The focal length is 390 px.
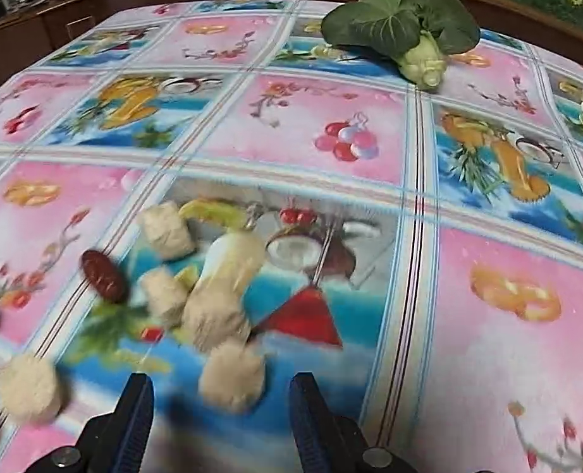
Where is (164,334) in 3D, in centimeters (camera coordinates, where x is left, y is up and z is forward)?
(5.2, -4.0, 15.0)

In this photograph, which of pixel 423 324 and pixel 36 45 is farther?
pixel 36 45

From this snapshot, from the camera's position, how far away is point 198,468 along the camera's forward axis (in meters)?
0.113

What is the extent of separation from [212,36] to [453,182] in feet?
1.048

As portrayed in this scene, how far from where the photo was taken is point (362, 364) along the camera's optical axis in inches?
5.64

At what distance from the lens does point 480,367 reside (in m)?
0.142

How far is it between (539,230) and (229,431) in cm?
19.9

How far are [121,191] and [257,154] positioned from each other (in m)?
0.085

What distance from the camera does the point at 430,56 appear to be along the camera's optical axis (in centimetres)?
28.8

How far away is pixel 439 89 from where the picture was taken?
0.313 m

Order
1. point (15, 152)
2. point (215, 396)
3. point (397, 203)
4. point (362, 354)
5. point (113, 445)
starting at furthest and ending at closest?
point (15, 152) > point (397, 203) > point (362, 354) > point (215, 396) > point (113, 445)

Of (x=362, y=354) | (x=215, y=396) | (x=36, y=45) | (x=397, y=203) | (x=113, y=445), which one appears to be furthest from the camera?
(x=36, y=45)

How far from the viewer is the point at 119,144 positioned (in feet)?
0.817

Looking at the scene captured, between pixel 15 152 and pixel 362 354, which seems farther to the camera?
pixel 15 152

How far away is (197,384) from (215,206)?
0.321ft

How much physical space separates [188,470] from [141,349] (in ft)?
0.179

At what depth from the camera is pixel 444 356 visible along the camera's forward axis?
14.5 cm

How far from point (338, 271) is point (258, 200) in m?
0.060

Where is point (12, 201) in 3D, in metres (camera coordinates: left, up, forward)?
(0.184, 0.030, 0.214)

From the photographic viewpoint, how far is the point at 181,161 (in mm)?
230

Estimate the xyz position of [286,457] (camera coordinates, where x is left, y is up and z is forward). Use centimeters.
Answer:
(-0.1, -7.5, 11.8)

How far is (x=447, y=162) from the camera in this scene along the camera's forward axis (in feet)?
0.768

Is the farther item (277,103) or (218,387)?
(277,103)
